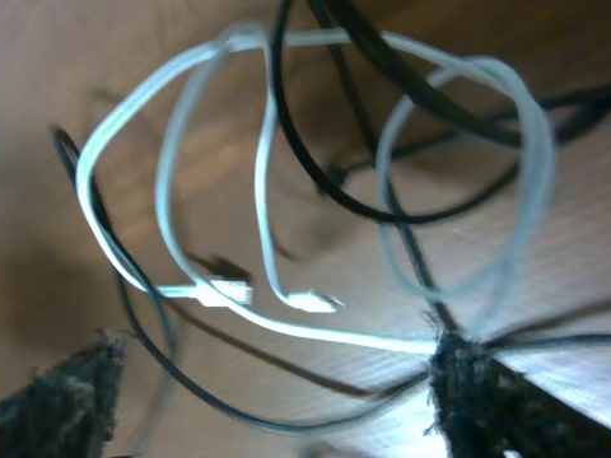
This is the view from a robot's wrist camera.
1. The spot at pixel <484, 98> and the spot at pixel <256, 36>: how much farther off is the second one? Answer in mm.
About 30 mm
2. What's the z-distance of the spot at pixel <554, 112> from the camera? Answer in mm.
About 175 mm
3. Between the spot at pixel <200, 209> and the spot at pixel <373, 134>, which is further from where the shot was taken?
The spot at pixel <200, 209>
